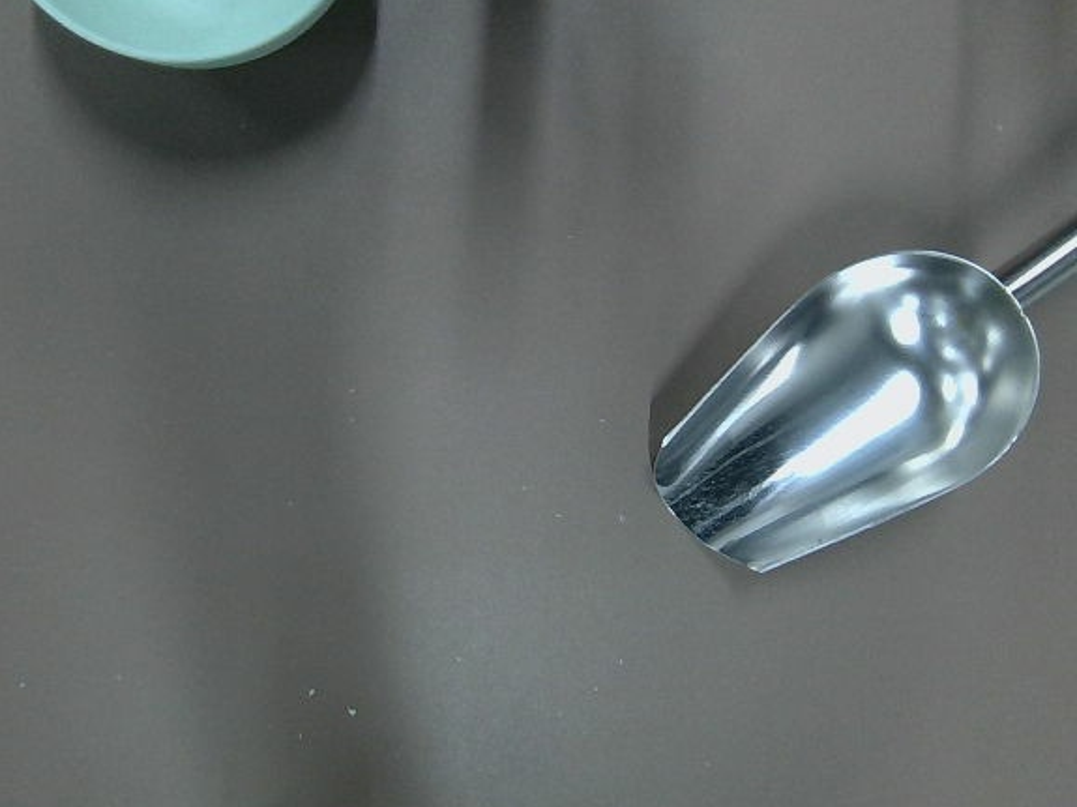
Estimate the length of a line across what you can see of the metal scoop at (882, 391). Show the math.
True size ≈ 10.1 cm
Edges: (830, 274), (931, 501)
Apparent size = √((931 - 830)² + (501 - 274)²) = 248 px
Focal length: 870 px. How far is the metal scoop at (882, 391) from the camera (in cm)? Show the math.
Distance = focal length · true size / apparent size = 870 · 10.1 / 248 = 35.4 cm
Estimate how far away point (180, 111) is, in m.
0.351
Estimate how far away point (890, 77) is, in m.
0.357
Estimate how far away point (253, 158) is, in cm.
35.4
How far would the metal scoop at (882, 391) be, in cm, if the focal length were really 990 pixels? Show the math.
Distance = focal length · true size / apparent size = 990 · 10.1 / 248 = 40.3 cm
